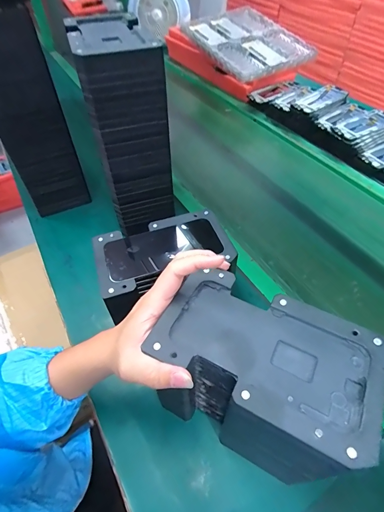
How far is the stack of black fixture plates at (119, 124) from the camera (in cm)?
52.5
